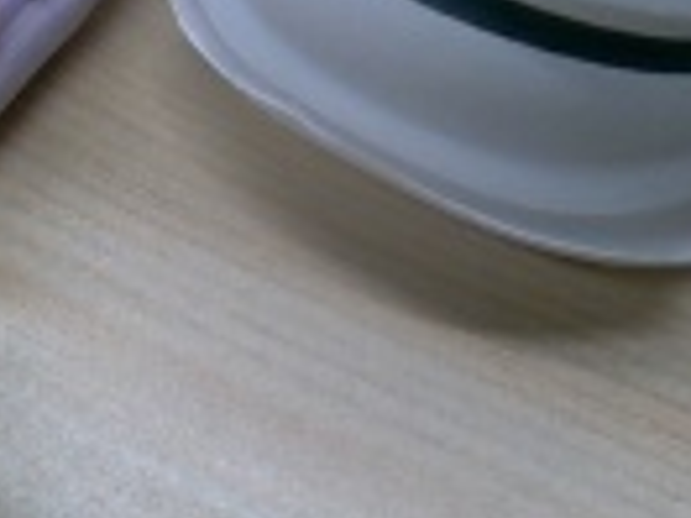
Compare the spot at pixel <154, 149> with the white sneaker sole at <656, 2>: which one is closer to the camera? white sneaker sole at <656, 2>
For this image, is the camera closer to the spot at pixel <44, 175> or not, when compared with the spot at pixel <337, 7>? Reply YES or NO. NO
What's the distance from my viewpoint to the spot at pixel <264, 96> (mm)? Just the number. 109
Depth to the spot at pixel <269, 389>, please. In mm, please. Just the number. 108
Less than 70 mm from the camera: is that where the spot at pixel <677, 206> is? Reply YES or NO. NO
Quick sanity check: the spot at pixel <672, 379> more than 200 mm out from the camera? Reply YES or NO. NO
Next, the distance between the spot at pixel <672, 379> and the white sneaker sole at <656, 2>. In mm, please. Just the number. 38
